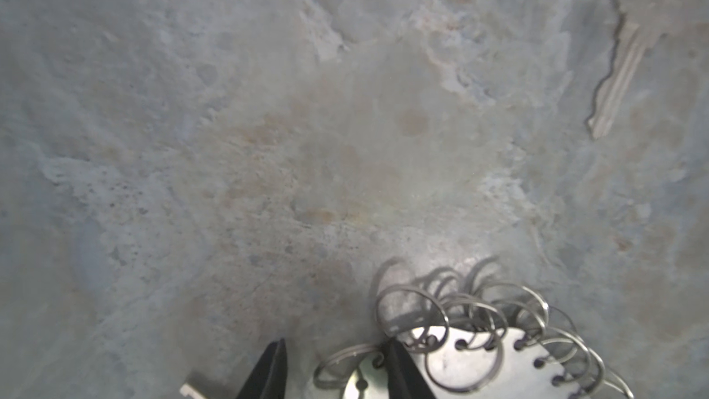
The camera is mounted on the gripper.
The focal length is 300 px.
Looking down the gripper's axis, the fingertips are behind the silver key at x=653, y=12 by 0.038 m.
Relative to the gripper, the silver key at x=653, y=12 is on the right.
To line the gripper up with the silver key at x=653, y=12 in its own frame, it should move 0.093 m right and 0.090 m up.
